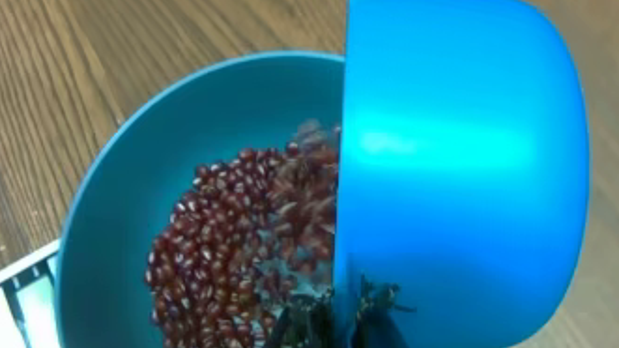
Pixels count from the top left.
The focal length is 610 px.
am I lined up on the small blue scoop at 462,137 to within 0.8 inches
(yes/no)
no
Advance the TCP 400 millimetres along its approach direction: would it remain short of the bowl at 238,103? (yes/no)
no
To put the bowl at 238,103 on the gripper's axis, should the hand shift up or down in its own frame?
down
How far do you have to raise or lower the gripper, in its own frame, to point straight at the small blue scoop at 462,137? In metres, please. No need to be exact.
up: 0.03 metres
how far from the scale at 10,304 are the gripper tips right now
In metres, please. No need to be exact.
0.26 metres
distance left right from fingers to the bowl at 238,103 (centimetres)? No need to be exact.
left: 5 centimetres
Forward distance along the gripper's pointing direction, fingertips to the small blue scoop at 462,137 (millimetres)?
14 millimetres
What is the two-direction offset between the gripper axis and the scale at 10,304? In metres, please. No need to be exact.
left: 0.17 metres, then down: 0.14 metres
